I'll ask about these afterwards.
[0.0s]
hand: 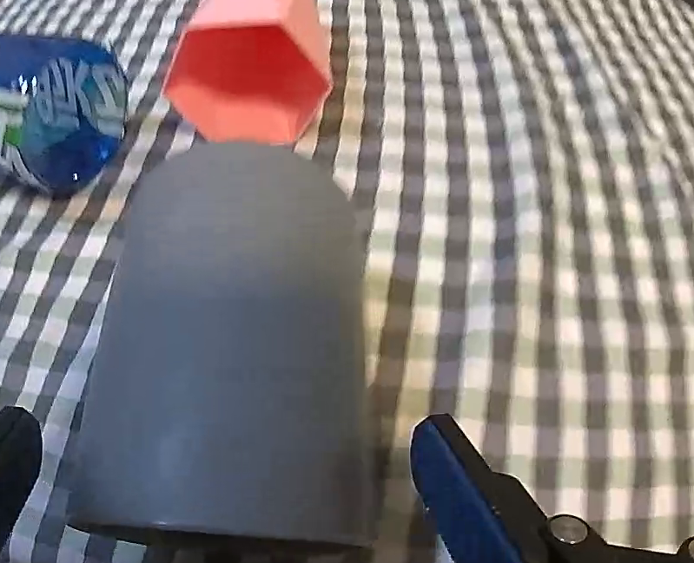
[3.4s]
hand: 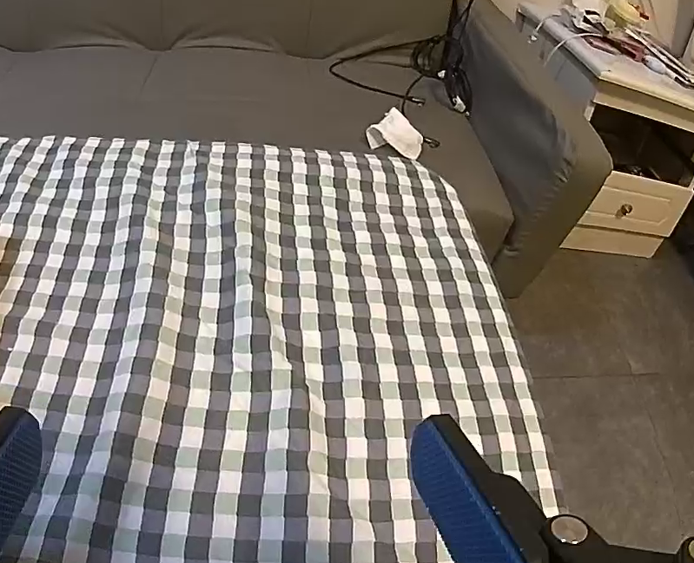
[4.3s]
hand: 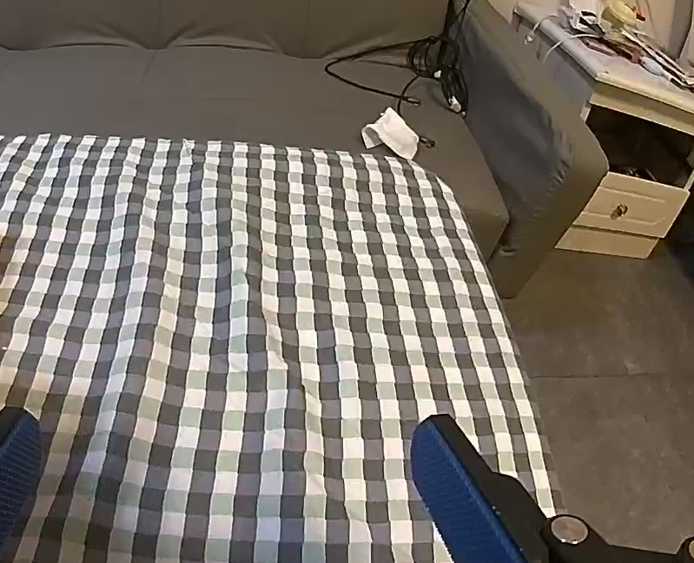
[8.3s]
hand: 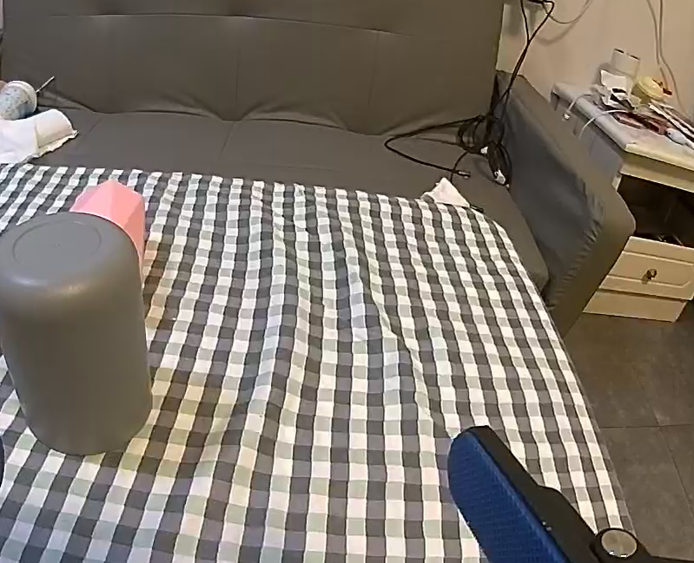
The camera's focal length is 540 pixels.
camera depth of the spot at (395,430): 28.4cm
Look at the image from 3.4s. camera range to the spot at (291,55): 100.3cm
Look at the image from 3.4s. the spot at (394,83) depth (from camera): 97.4cm
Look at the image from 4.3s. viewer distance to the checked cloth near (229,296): 27.1cm
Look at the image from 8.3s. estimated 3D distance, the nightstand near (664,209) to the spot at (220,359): 138.8cm
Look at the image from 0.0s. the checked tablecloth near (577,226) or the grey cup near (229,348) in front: the grey cup
